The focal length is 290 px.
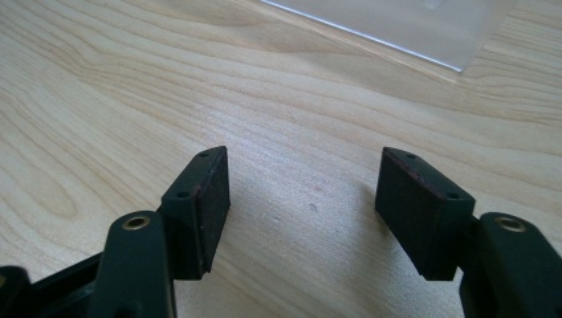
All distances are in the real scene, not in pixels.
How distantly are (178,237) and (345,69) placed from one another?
12.7 centimetres

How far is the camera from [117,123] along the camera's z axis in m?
0.14

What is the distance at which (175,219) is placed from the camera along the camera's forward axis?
0.07m

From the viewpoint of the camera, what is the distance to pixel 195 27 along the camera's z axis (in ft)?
0.58

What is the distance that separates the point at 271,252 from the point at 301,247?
12 mm

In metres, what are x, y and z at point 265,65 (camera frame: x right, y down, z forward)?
(-0.008, -0.052, 0.161)

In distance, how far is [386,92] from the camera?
0.15 meters

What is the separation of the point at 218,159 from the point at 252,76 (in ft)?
0.27

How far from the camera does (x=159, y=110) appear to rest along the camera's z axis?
0.482ft

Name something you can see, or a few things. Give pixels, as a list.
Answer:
- clear strip (424, 25)

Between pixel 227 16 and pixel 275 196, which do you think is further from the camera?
pixel 227 16

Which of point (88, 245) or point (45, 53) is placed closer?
point (88, 245)

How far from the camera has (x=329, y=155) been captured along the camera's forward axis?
0.438ft

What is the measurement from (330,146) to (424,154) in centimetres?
4.4

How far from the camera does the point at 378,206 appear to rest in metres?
0.12

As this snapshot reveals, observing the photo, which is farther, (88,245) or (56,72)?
(56,72)

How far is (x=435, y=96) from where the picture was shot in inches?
5.88

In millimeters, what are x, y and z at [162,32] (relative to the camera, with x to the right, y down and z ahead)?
(-72, -77, 175)
